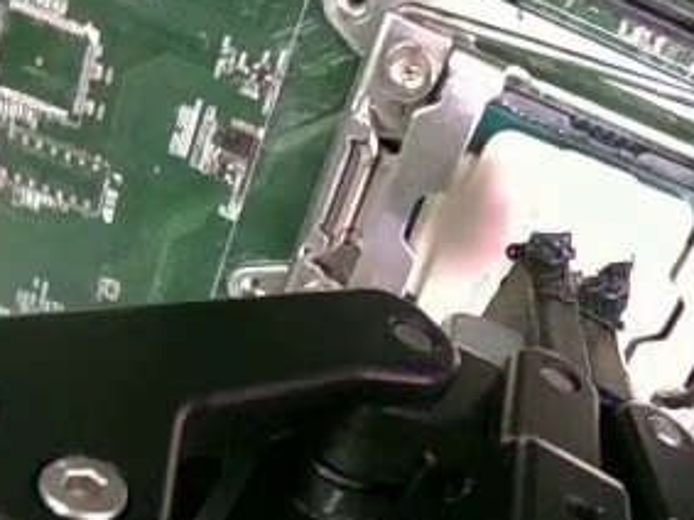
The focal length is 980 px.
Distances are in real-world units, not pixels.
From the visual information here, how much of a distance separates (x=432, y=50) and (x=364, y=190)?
0.026 m

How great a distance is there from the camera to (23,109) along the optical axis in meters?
0.180

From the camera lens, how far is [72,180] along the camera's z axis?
0.184 meters

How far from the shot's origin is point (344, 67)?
16.8 cm

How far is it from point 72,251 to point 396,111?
0.067m

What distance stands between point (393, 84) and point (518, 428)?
0.077 metres

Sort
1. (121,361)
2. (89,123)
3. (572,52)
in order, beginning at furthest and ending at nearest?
(89,123)
(572,52)
(121,361)

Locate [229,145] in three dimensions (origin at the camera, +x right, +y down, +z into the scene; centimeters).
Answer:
(-2.0, -1.9, 17.6)

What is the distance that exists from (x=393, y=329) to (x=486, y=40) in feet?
0.218

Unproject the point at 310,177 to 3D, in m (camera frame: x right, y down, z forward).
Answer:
(-0.006, -0.014, 0.177)

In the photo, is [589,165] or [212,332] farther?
[589,165]

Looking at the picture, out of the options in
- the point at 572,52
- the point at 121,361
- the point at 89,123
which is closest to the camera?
the point at 121,361

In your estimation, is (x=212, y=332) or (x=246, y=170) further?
(x=246, y=170)

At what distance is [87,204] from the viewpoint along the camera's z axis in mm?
186

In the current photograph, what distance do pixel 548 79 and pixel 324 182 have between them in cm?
4.1

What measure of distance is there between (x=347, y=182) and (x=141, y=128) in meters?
0.038

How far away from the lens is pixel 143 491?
0.075 metres

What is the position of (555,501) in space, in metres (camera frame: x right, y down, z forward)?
(0.019, 0.022, 0.087)

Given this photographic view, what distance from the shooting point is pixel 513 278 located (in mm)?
157

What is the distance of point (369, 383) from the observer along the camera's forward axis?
10.2cm

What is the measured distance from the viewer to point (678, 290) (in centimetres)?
16.8

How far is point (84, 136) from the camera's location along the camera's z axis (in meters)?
0.180

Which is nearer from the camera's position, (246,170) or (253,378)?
(253,378)
